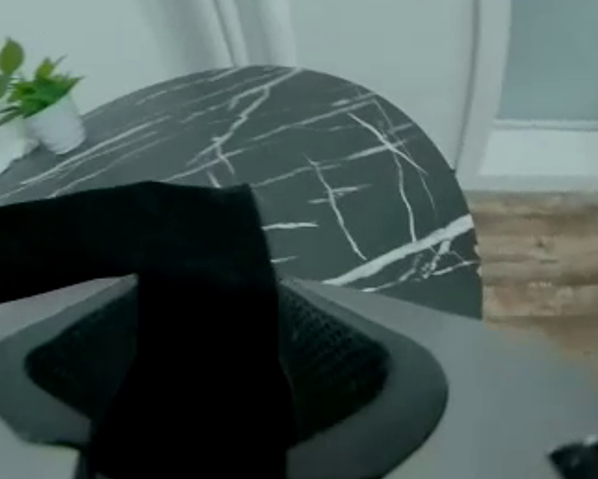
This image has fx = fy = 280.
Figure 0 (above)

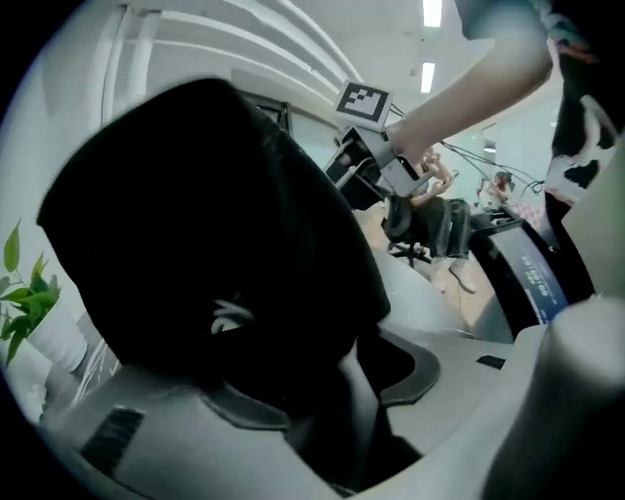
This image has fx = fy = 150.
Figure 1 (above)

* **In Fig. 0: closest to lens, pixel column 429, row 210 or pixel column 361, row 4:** Pixel column 429, row 210.
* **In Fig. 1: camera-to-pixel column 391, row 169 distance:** 6.3 inches.
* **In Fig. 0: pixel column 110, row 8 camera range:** 19.6 inches.
